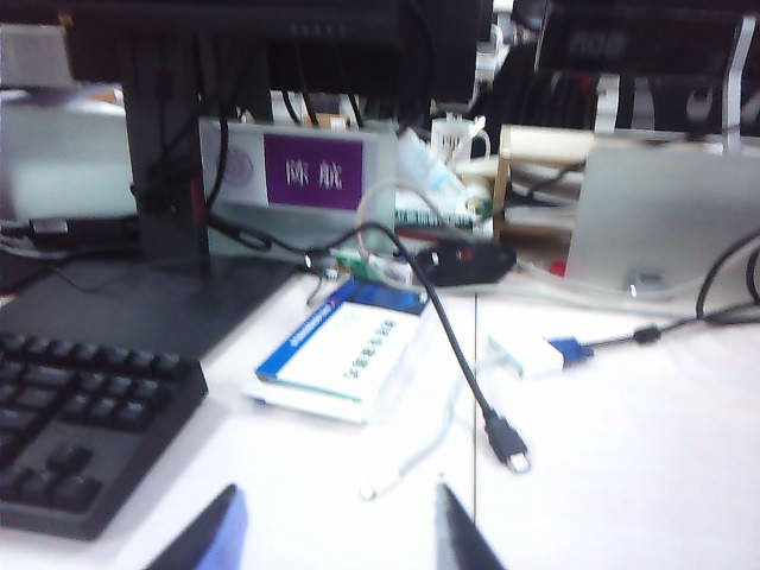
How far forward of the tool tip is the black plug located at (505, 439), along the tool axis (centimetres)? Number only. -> 20.8
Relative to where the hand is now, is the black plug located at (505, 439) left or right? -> right
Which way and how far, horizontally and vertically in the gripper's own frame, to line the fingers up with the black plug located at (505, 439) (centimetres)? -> right: 8.6; down: 19.1
